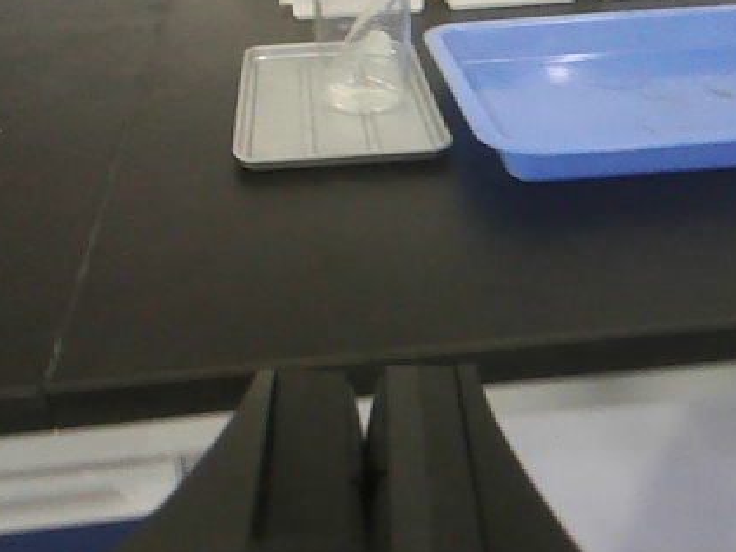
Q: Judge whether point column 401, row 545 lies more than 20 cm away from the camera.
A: no
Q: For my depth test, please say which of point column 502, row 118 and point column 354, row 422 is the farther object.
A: point column 502, row 118
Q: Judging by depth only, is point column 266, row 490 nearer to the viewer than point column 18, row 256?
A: yes
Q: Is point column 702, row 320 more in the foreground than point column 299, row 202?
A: yes
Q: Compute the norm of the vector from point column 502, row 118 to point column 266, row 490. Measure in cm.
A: 54.7 cm
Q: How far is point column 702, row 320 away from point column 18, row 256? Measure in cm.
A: 35.7 cm
